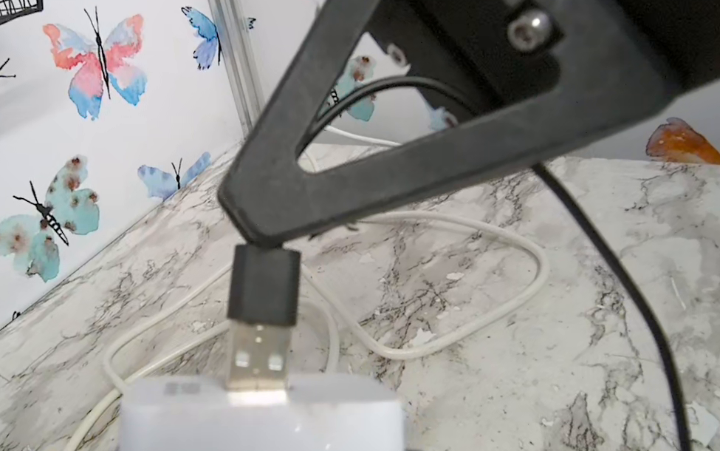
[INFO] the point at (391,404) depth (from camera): 3.2 inches.
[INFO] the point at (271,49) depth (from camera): 28.5 inches.
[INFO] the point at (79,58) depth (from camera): 20.9 inches.
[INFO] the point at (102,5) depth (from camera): 21.6 inches.
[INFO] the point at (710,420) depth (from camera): 13.1 inches.
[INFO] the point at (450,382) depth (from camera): 14.2 inches.
